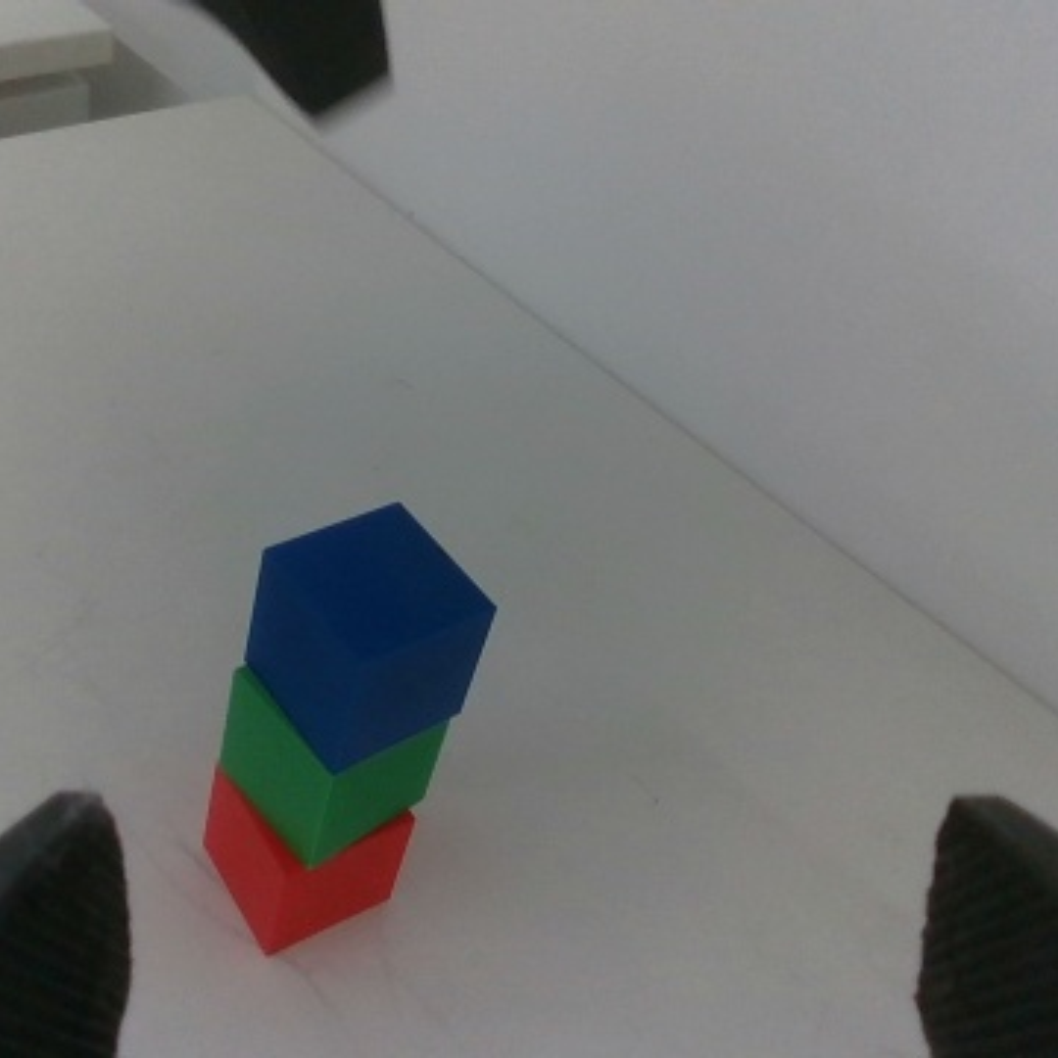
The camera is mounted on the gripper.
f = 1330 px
Is the gripper opening of 1 in too narrow to fit around the blue cube at pixel (368, 627)? Yes or no?
Yes.
camera frame: the location of the blue cube at pixel (368, 627) relative to the green cube at pixel (324, 809), as left/right, up/down, forward/back distances?
Right: 0.6 in, then up: 2.3 in, then back: 1.6 in.
